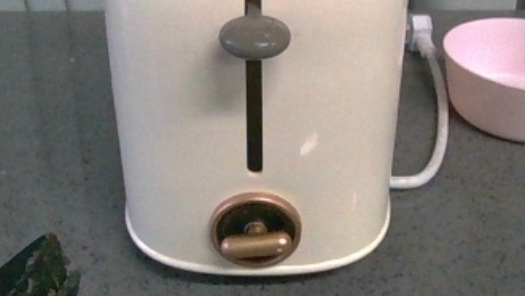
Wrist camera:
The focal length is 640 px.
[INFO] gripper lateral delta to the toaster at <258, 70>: 0.010 metres to the left.
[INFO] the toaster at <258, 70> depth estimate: 0.232 metres.
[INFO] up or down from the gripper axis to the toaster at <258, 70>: Down.
